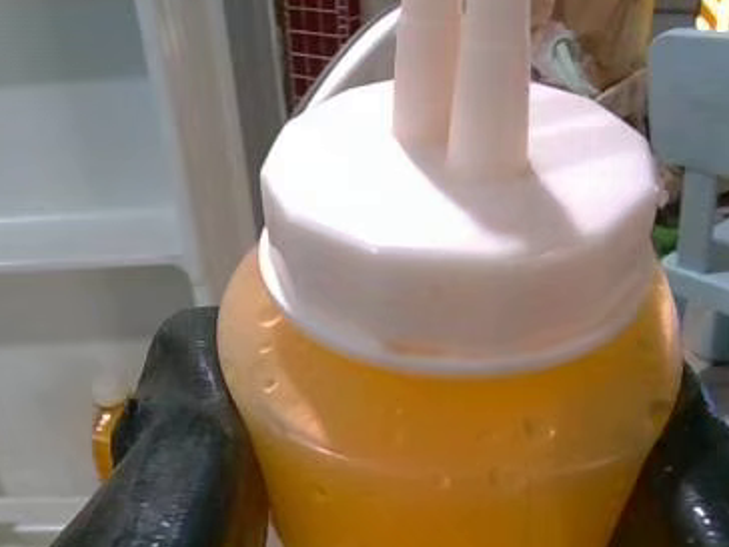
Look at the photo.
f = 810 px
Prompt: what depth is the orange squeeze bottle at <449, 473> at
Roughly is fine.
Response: The camera is 0.06 m from the orange squeeze bottle at <449, 473>.

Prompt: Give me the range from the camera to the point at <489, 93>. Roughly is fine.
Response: The depth is 0.06 m.

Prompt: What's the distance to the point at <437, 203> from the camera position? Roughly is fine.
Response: That's 0.06 m.

